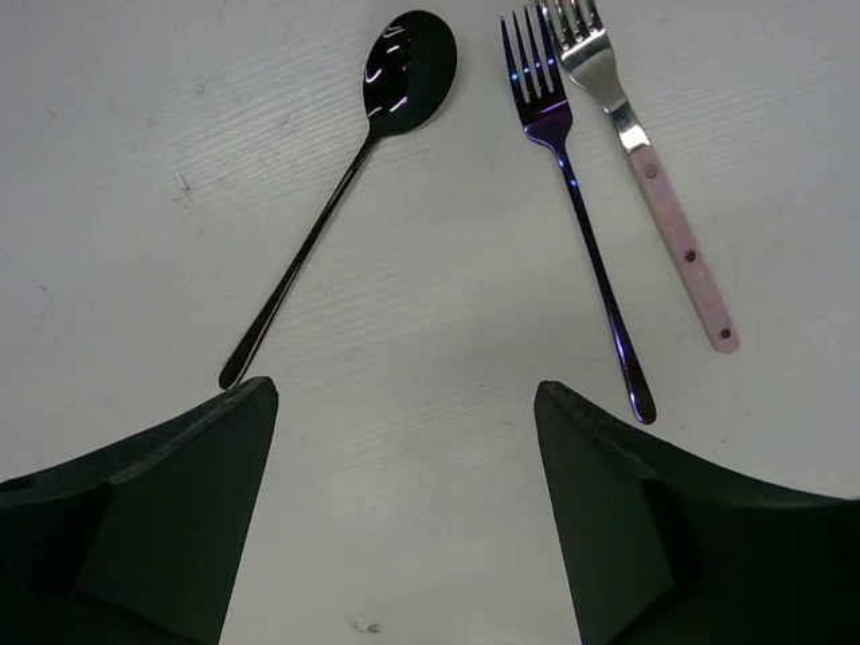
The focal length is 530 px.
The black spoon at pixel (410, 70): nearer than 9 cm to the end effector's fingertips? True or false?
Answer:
False
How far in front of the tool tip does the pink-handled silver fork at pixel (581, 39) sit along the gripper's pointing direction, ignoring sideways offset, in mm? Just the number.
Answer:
171
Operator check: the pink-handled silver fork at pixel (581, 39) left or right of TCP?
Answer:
right
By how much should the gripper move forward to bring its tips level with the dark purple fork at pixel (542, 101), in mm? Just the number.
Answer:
155
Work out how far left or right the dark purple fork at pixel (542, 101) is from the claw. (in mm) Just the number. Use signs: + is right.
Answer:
+59
